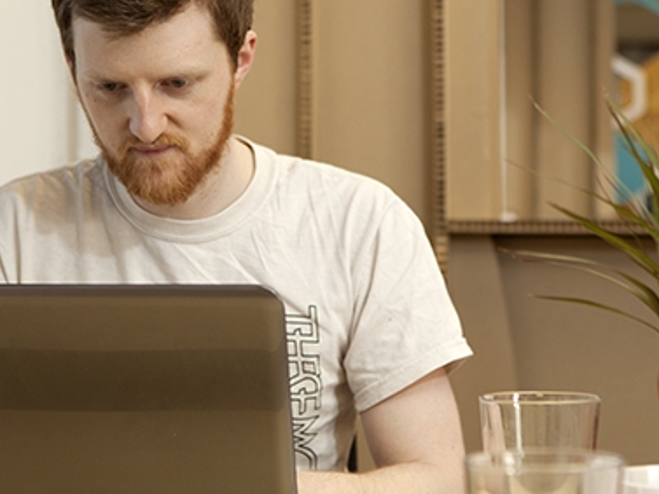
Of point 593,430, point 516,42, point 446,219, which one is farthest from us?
point 516,42

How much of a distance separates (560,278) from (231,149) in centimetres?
83

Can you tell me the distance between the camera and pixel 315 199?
155 centimetres

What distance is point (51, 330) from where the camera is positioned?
2.93 feet

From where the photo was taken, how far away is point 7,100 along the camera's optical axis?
2.21m

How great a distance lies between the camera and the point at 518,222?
2.18 m

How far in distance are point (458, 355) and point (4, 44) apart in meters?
1.09

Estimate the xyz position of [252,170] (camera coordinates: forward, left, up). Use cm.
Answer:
(157, 9, 9)

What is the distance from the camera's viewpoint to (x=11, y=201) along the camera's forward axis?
1.57 metres

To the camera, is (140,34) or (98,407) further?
(140,34)

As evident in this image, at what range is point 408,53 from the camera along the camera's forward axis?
2.29 m

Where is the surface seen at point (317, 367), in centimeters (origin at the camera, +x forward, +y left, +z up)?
(146, 1, -13)

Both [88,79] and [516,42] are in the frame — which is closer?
[88,79]

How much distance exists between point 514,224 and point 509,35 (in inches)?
98.6

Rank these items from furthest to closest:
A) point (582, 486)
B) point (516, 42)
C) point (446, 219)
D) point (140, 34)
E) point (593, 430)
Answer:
point (516, 42)
point (446, 219)
point (140, 34)
point (593, 430)
point (582, 486)

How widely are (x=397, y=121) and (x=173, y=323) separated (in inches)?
58.0

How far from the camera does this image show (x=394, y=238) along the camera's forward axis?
1.51 m

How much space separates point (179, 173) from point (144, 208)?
11cm

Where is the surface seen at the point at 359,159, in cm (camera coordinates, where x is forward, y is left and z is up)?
(232, -5, 15)

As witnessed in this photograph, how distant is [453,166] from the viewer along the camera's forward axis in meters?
2.26

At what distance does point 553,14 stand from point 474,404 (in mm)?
2670

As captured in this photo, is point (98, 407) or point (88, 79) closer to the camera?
point (98, 407)

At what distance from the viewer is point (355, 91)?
2319 millimetres
